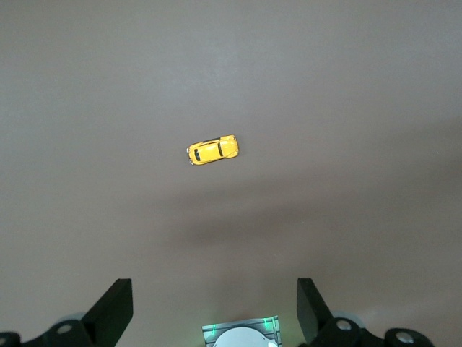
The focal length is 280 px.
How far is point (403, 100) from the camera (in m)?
0.60
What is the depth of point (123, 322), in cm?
13.9
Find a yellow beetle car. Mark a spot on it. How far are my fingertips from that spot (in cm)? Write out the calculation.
Where the fingertips would meet: pixel (215, 282), depth ≈ 16.4 cm
Yellow beetle car: pixel (209, 151), depth ≈ 58.4 cm
Ahead = object depth - fingertip depth = 58.4 - 16.4 = 42.0 cm
Right of the fingertips ≈ -3.9 cm
Down from the fingertips ≈ -11.5 cm
Total distance = √(ahead² + right² + down²) = √(42.0² + (-3.9)² + (-11.5)²) = 43.7 cm
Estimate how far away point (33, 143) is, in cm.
60.0
